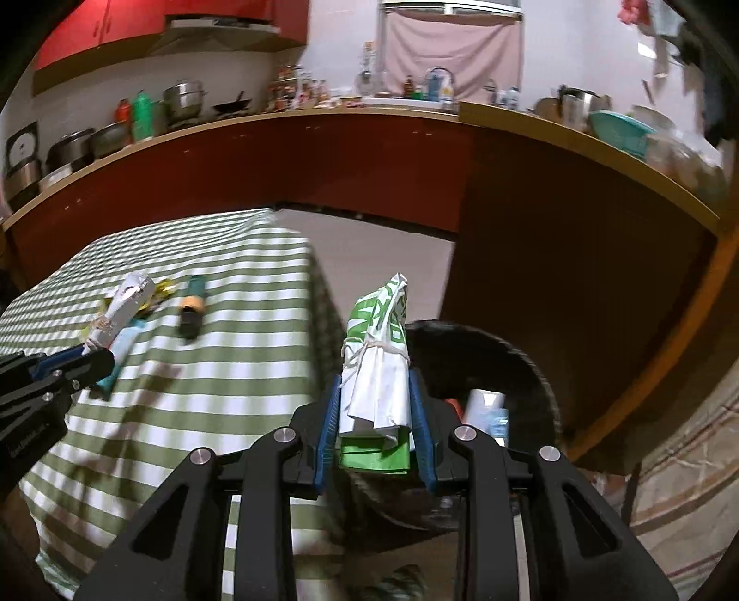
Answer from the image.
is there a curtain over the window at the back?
Yes, a pinkish curtain hangs over the window.

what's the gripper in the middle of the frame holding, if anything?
It's holding a folded green and white package tied around the middle.

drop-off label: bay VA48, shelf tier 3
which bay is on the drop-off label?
Bay VA48

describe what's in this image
A gripper holds a tied-up package near a round black bin, beside a table with a checked cloth, in a kitchen with red cabinets and cluttered counters.

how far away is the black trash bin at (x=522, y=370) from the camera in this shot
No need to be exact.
Approximately 28 cm.

